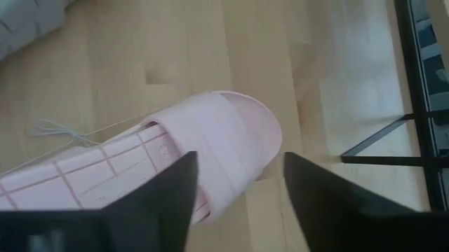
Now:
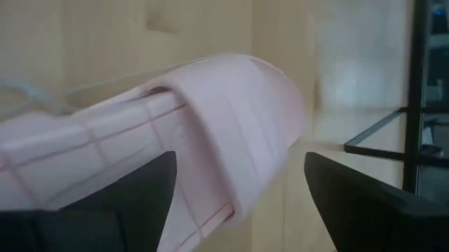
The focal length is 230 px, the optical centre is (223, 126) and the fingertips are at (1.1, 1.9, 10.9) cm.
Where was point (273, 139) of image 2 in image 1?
[246, 153]
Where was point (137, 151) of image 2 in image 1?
[135, 164]
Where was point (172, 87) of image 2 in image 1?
[157, 121]
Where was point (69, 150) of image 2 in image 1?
[92, 164]
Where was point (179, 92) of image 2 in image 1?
[161, 124]
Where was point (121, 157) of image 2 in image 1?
[124, 168]
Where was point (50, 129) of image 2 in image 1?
[82, 153]
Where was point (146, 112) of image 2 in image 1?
[139, 138]
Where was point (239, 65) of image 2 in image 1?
[209, 99]
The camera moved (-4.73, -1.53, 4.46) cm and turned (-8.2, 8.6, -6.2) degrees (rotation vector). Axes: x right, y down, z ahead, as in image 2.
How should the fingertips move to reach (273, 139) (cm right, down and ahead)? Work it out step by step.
In image 1: (246, 153)
Lens distortion: small
With the camera's turn undone = (246, 153) rotated by (8.2, -8.6, 6.2) degrees = (210, 120)
Shift in x = 210 - 273 = -63 px
Pixels from centre = 210 - 223 = -13 px
Depth = (focal length * move right - pixels from centre * move ahead) / shift = (230 * (-4.73) - (-13) * 4.46) / (-63) = (-1087.9 - (-57.98)) / (-63) = -1029.92 / (-63) = 16.3 cm
Right of the camera = (x - centre x) * depth / focal length = (273 - 223) * 16.3 / 230 = 3.5 cm
Down from the camera = (y - centre y) * depth / focal length = (139 - 126) * 16.3 / 230 = 0.9 cm
From the fingertips = (right, down, depth) - fingertips = (3.5, 0.9, 16.3) - (1.1, 1.9, 10.9) = (2.4, -1.0, 5.4) cm
Between the fingers? no
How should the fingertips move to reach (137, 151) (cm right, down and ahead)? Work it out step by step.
In image 1: (135, 164)
Lens distortion: small
With the camera's turn undone = (135, 164) rotated by (8.2, -8.6, 6.2) degrees = (92, 120)
Shift in x = 92 - 137 = -45 px
Pixels from centre = 92 - 223 = -131 px
Depth = (focal length * move right - pixels from centre * move ahead) / shift = (230 * (-4.73) - (-131) * 4.46) / (-45) = (-1087.9 - (-584.26)) / (-45) = -503.64 / (-45) = 11.2 cm
Right of the camera = (x - centre x) * depth / focal length = (137 - 223) * 11.2 / 230 = -4.2 cm
Down from the camera = (y - centre y) * depth / focal length = (151 - 126) * 11.2 / 230 = 1.2 cm
From the fingertips = (right, down, depth) - fingertips = (-4.2, 1.2, 11.2) - (1.1, 1.9, 10.9) = (-5.3, -0.7, 0.3) cm
Between the fingers? no
